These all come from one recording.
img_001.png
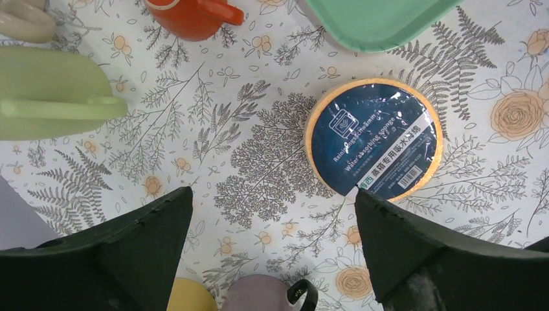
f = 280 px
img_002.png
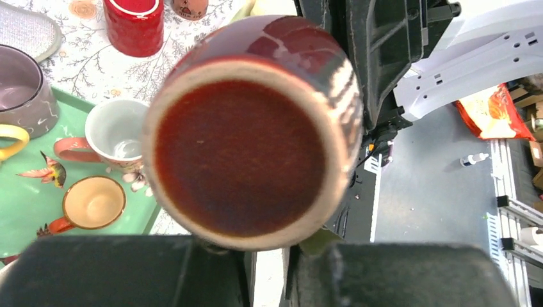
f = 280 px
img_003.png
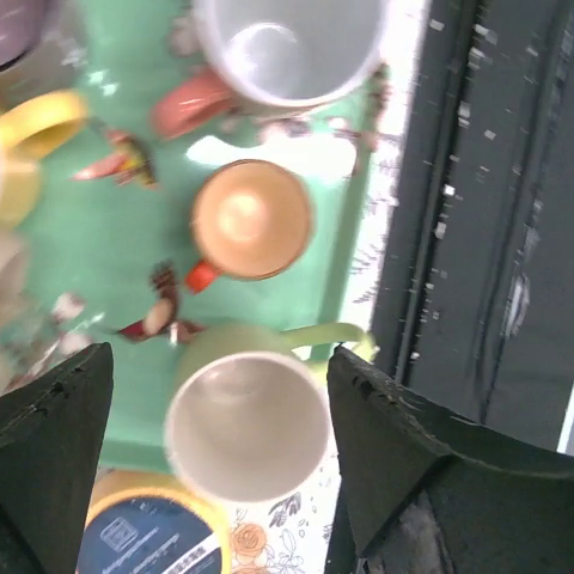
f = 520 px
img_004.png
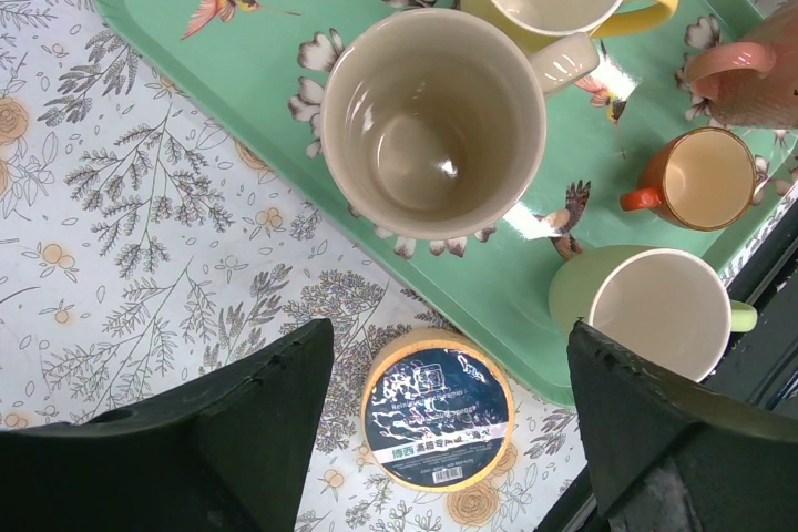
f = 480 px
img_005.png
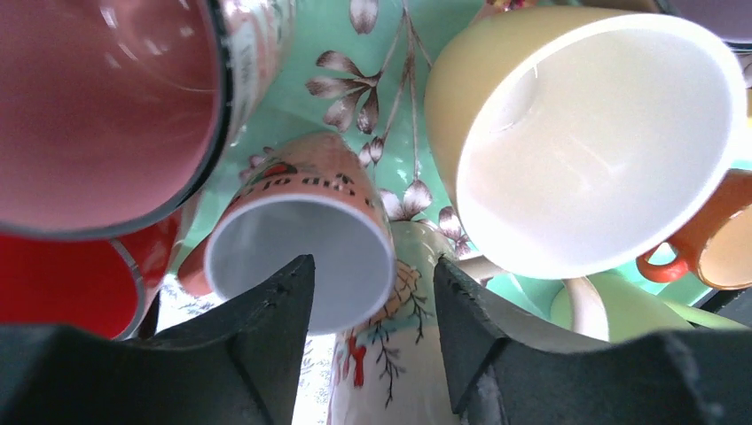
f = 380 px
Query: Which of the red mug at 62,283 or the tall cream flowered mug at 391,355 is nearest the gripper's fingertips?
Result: The tall cream flowered mug
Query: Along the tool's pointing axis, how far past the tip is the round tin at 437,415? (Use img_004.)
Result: 0.046 m
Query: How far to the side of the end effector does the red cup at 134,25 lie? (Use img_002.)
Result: Left: 0.206 m
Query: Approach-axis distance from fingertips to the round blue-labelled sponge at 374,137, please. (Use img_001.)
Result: 0.071 m
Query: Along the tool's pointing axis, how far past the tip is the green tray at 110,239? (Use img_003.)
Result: 0.158 m
